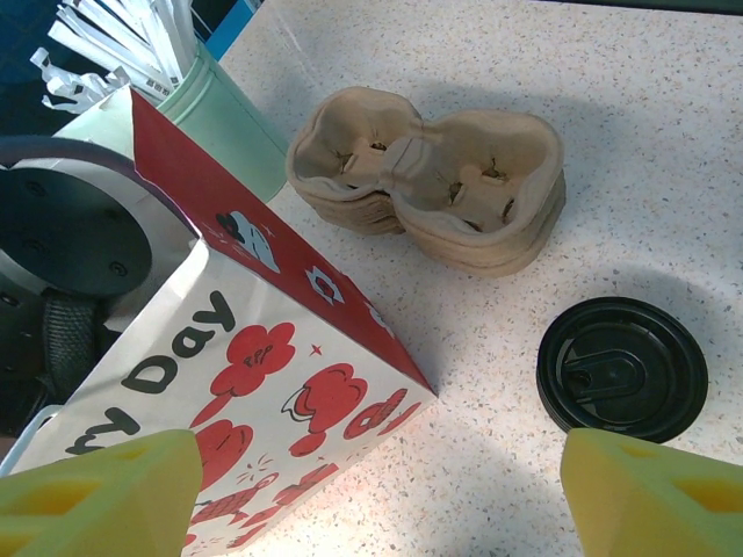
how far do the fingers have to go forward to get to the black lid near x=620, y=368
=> 6.3 inches
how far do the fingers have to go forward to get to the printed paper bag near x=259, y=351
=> 3.2 inches
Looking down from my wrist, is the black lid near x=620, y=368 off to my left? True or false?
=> false
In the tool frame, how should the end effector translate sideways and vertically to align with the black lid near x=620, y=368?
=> right by 6.0 inches / down by 3.9 inches
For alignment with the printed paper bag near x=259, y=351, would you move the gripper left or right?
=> left
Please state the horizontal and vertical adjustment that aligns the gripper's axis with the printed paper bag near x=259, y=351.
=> left by 1.8 inches / down by 1.2 inches
